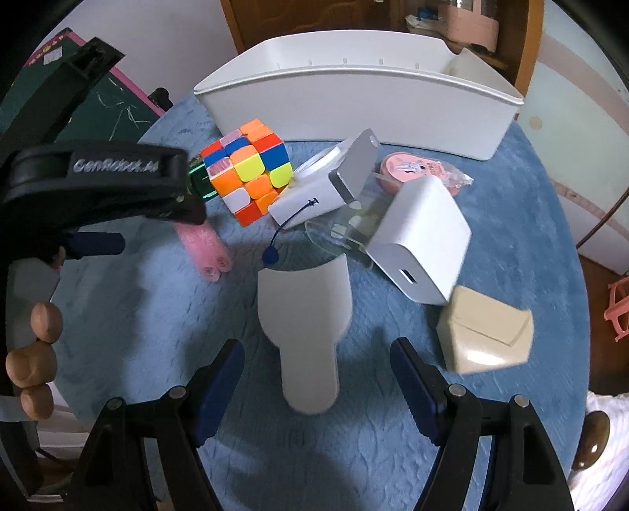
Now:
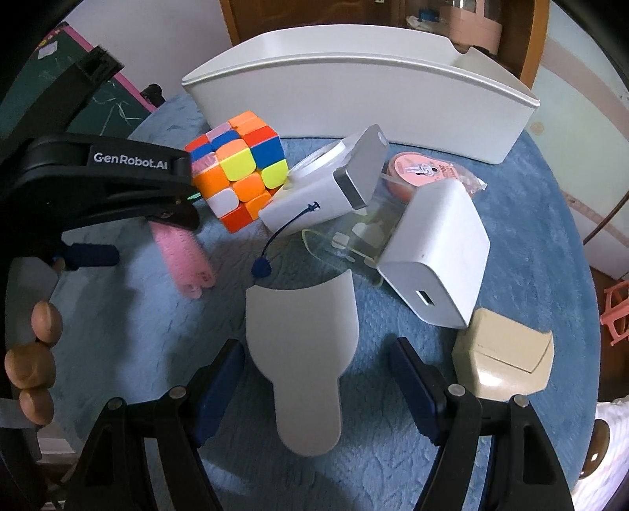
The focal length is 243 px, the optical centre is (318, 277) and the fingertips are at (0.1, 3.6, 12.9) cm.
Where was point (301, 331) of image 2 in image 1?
[304, 306]
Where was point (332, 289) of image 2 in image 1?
[329, 270]
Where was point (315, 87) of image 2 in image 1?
[315, 97]
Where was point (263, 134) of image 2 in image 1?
[270, 140]
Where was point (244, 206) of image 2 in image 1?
[255, 203]
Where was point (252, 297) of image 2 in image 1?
[263, 278]
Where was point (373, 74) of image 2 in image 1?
[367, 83]
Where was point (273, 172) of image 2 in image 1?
[280, 174]
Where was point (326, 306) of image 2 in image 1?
[325, 284]
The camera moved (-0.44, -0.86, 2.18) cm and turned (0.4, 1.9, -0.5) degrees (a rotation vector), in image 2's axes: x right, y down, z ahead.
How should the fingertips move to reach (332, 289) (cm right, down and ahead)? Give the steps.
In image 1: (329, 270)
Lens distortion: small
Corrected for the turn = (329, 270) rotated by (-0.4, -1.9, 0.5) degrees = (321, 272)
Shift in y = 272 - 289 = -17 px
Pixels from centre = 272 - 277 = -5 px
Depth = (focal length * move down - pixels from centre * move ahead) / shift = (243 * (-0.86) - (-5) * 2.18) / (-17) = (-208.98 - (-10.9)) / (-17) = -198.08 / (-17) = 11.7 cm
Right of the camera = (x - centre x) * depth / focal length = (332 - 318) * 11.7 / 243 = 0.7 cm
Down from the camera = (y - centre y) * depth / focal length = (289 - 277) * 11.7 / 243 = 0.6 cm
From the fingertips = (right, down, depth) - fingertips = (0.7, 0.6, 11.7) - (0.1, 3.6, 12.9) = (0.6, -3.0, -1.2) cm
Between the fingers? no
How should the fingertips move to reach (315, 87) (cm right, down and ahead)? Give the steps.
In image 1: (315, 97)
Lens distortion: too large to triangulate
Estimated depth ≈ 14.1 cm
Right of the camera ≈ -0.2 cm
Down from the camera ≈ -14.2 cm
From the fingertips = (right, down, depth) - fingertips = (-0.2, -14.2, 14.1) - (0.1, 3.6, 12.9) = (-0.3, -17.8, 1.2) cm
Between the fingers? no
